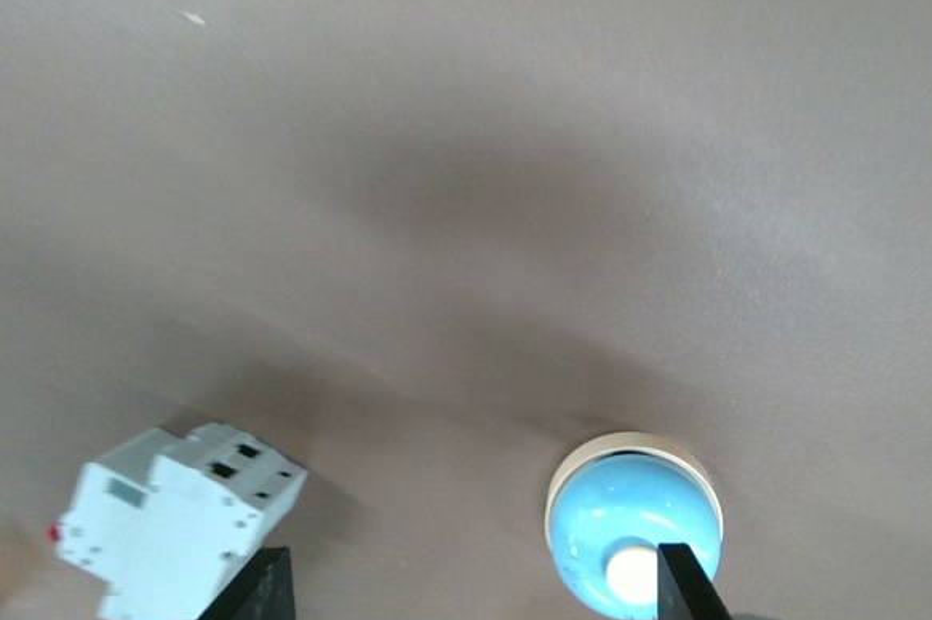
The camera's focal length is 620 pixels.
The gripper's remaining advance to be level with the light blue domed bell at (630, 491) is 4 cm.
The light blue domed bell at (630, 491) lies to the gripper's right.
